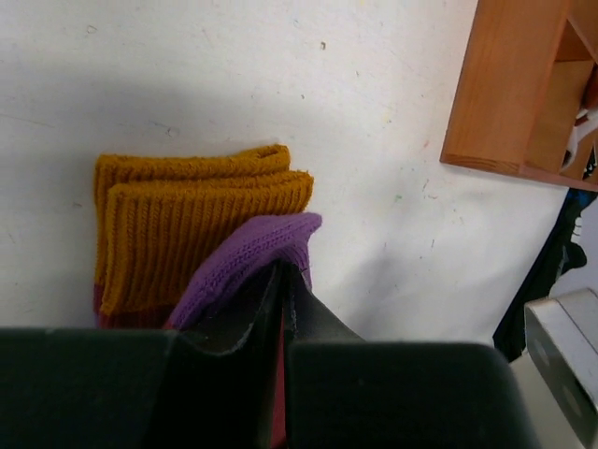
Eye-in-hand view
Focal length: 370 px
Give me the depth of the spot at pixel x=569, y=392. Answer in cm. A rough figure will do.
About 13 centimetres.
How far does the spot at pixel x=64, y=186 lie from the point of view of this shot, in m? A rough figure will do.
Around 0.10 metres.
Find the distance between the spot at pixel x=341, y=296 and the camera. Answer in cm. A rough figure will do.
That's 21 centimetres.
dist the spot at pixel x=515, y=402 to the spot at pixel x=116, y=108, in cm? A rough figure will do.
My estimate is 12 centimetres.
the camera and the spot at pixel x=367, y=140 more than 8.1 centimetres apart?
Yes
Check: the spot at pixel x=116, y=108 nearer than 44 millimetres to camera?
No
